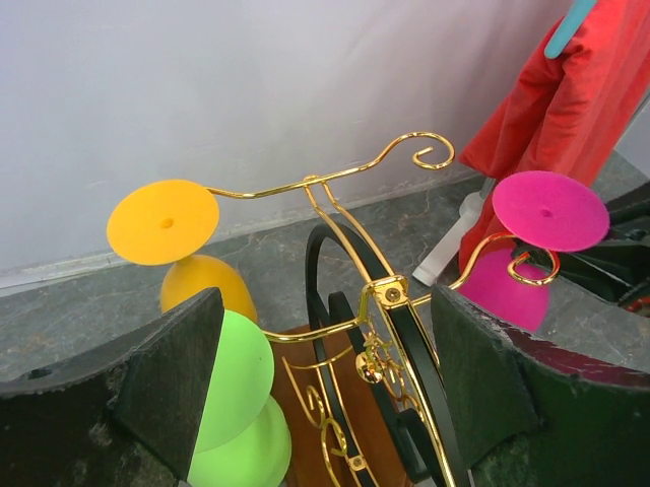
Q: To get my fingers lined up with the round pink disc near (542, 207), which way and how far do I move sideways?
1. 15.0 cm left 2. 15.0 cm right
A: 2.
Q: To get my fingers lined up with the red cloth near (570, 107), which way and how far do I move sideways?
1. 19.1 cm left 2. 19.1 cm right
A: 2.
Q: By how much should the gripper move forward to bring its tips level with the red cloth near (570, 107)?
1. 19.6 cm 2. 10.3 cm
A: 1.
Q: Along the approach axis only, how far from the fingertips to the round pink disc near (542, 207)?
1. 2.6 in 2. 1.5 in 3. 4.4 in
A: 3.
